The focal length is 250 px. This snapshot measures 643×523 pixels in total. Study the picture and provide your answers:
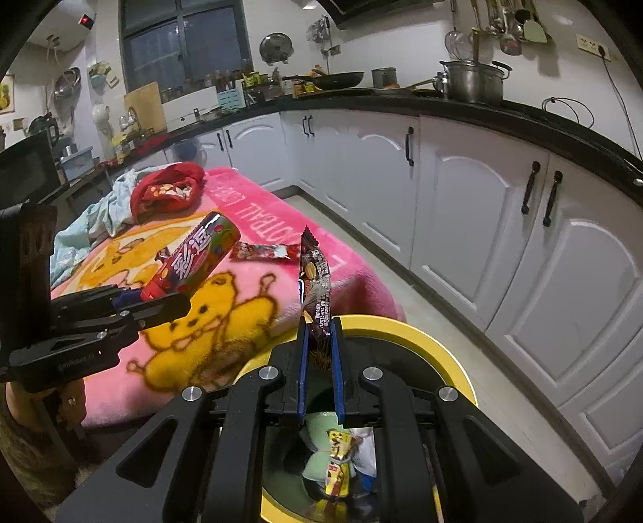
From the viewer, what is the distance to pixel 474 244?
59.1cm

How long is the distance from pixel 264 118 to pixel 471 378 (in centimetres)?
181.8

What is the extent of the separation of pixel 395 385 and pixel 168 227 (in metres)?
0.582

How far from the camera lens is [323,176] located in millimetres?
1332

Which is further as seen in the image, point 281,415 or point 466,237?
point 466,237

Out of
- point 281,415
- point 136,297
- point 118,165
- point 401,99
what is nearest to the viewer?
point 281,415

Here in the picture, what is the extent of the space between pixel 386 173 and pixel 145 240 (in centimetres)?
79.0

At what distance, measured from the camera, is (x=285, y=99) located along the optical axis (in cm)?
159.4

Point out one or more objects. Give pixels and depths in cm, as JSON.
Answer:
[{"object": "dark brown crinkly snack wrapper", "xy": [315, 278], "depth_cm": 13.2}]

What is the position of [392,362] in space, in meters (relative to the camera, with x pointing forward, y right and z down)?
(0.297, 0.095, 0.129)

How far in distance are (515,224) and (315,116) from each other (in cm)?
105.1

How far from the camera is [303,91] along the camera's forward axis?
1.725 metres

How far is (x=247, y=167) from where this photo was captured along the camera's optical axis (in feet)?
5.152

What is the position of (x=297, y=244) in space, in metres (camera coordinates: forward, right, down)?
(0.346, -0.030, -0.027)

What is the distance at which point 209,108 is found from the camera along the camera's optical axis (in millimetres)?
1623

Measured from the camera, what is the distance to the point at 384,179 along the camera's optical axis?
2.806ft

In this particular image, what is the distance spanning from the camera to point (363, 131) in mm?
832

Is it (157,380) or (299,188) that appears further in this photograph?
(299,188)
